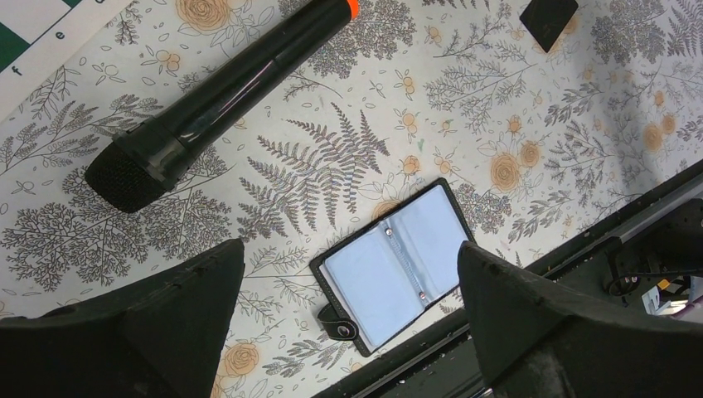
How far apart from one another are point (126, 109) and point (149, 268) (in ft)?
0.387

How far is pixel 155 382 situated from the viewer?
0.083m

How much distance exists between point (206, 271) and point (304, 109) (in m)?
0.220

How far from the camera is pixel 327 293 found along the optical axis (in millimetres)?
310

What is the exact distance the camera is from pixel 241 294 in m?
0.288

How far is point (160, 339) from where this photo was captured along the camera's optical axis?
8.5cm

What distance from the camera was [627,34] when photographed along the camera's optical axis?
1.497 feet

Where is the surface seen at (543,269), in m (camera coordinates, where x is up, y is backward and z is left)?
(-0.076, -0.407, -0.219)

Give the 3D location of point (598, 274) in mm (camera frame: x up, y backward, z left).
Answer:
(-88, -434, -301)

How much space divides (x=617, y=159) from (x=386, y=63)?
0.335 metres

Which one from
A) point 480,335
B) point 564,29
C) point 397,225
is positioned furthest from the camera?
point 564,29

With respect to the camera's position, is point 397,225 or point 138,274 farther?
point 397,225

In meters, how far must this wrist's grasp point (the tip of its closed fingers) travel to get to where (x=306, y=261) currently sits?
0.165

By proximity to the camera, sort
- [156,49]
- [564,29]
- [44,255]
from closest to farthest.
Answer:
[44,255] → [156,49] → [564,29]

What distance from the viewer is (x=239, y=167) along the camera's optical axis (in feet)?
0.942

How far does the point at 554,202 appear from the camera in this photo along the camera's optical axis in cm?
41.0

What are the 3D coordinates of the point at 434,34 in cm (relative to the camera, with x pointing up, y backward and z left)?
(16.8, -35.3, -8.1)

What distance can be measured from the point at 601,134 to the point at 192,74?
0.463 m

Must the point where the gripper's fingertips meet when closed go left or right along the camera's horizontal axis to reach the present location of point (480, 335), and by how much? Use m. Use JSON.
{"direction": "right", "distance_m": 0.045}

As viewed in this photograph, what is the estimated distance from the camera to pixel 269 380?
295mm

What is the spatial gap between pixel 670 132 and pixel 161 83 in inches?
24.58

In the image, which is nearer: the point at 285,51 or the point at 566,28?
the point at 285,51

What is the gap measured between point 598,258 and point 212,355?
18.58 inches

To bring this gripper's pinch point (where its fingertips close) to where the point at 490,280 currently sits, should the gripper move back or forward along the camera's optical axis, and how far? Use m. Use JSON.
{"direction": "back", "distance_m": 0.038}

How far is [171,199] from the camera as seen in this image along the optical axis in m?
0.270

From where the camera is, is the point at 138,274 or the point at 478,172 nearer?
the point at 138,274

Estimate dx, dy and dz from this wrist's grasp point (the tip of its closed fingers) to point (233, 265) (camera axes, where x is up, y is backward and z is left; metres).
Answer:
(-0.005, 0.015, 0.043)
